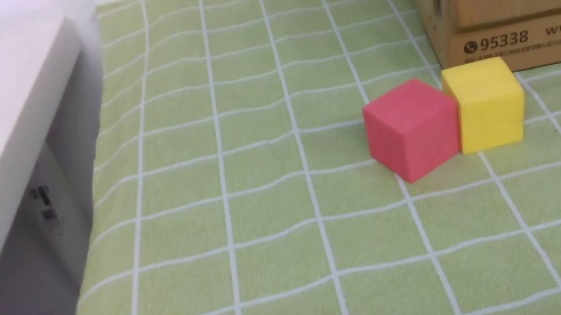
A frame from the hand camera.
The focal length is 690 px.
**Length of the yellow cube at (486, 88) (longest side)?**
~5.1 cm

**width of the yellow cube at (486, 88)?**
~3.7 cm

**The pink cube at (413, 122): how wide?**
~6.0 cm

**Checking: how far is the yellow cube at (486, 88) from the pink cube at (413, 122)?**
~4.9 cm

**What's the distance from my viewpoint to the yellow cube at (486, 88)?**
~39.1 cm

